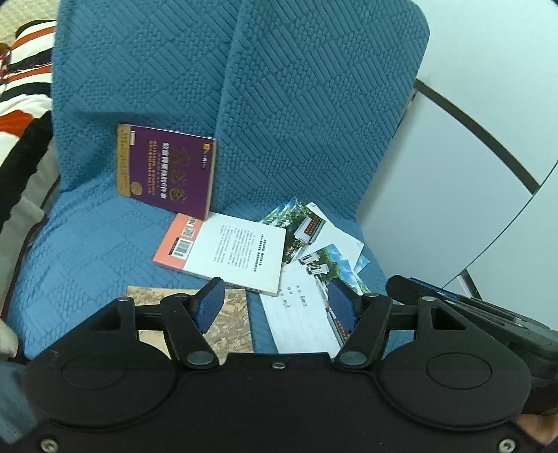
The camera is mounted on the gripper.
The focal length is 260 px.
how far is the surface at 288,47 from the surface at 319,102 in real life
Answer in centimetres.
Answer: About 11.9 centimetres
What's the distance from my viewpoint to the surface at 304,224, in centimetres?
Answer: About 57.2 centimetres
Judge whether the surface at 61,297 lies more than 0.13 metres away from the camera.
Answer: Yes
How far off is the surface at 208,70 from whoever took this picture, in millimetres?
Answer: About 386 millimetres
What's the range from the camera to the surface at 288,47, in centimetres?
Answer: About 36.0 centimetres
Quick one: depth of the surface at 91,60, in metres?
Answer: About 0.313 metres
